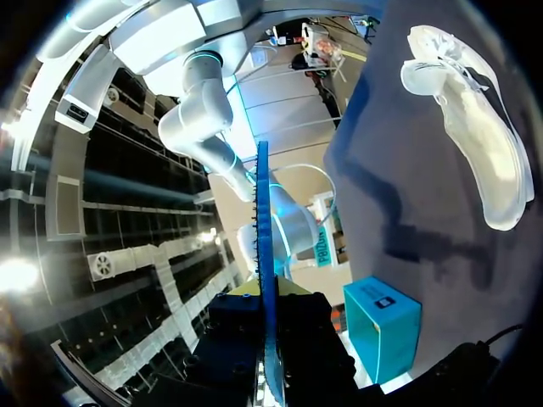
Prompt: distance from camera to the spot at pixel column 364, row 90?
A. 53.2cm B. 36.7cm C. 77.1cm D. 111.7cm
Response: B.

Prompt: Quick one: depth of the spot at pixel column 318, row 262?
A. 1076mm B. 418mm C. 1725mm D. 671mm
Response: C.

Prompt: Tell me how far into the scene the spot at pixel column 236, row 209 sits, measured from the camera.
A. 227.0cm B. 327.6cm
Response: A.

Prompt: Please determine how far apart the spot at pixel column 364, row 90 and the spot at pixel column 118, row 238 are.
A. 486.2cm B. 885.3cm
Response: A.

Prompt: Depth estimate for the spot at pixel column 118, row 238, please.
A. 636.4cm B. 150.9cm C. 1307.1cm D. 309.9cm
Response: D.

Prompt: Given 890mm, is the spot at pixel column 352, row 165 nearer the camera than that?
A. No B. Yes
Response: B.

